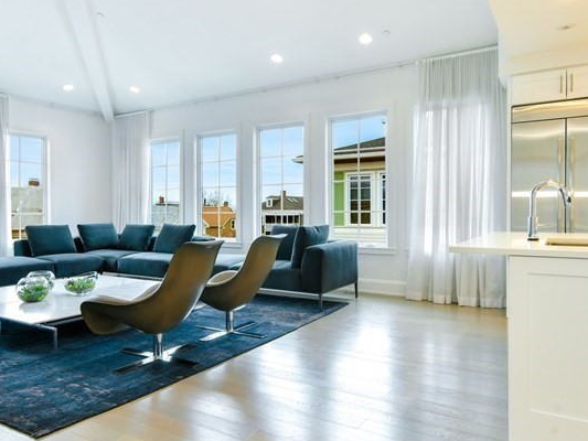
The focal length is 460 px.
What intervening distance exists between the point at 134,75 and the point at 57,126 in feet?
6.47

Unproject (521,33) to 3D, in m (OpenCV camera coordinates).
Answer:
(1.83, -1.53, 3.87)

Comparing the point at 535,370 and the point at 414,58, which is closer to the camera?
the point at 535,370

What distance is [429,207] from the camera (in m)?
5.52

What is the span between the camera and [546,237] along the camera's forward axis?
2.80 metres

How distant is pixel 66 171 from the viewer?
757cm

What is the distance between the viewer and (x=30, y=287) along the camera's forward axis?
3697 millimetres

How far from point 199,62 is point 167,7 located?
1205 millimetres

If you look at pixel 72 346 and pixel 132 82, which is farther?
pixel 132 82

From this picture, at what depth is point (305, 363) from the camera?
3235 millimetres

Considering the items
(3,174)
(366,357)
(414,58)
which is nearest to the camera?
(366,357)

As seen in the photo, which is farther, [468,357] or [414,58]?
[414,58]

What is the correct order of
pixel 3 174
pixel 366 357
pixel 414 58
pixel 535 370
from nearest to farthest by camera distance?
pixel 535 370 < pixel 366 357 < pixel 414 58 < pixel 3 174

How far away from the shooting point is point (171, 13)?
4835 mm

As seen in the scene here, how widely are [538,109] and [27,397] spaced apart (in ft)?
15.2

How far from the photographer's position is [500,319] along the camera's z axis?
15.2 ft

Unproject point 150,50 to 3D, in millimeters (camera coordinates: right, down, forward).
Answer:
(-1811, -2138, 5663)

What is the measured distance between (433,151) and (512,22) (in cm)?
197

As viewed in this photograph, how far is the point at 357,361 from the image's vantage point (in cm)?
330

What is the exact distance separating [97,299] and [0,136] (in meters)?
4.95

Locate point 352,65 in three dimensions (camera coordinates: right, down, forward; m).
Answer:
(0.71, -1.94, 5.79)

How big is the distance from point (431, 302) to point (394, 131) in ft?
6.87

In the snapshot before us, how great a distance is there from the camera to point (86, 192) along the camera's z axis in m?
7.91
